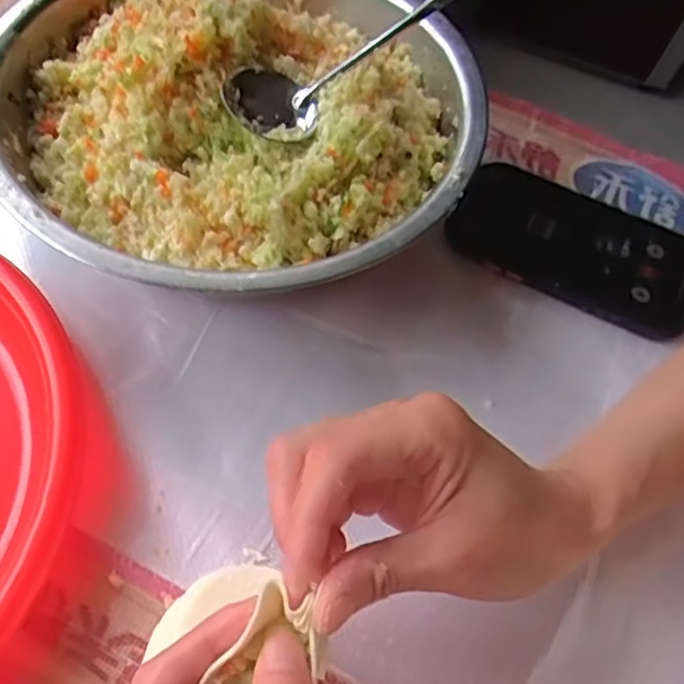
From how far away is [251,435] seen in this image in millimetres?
340

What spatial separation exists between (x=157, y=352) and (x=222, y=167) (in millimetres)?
105

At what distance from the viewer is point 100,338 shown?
36.2 centimetres

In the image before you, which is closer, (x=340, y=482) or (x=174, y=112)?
(x=340, y=482)

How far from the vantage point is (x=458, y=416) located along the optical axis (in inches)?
9.25

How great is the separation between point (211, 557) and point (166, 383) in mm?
96

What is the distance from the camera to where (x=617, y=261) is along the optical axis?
427 millimetres

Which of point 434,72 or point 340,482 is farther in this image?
point 434,72

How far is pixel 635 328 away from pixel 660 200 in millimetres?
115

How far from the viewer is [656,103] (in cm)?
194.6

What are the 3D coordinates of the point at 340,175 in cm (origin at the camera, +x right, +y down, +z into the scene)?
(-0.1, -8.6, 34.9)

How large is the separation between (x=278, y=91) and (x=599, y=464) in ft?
0.81

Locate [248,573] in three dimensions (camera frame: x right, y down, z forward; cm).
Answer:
(-3.8, 9.5, 26.6)

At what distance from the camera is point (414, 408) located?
0.762 feet

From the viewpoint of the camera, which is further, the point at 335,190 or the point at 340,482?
the point at 335,190

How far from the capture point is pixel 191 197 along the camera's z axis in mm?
333

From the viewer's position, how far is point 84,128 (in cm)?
37.2

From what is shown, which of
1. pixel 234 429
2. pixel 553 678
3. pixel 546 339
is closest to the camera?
pixel 553 678

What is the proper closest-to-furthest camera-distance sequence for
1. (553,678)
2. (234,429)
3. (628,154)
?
(553,678)
(234,429)
(628,154)

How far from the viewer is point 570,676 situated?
0.991 feet

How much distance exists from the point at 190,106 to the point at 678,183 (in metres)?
0.33

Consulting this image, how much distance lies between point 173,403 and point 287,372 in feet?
0.21

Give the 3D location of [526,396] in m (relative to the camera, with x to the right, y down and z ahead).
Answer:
(0.102, 0.030, 0.375)
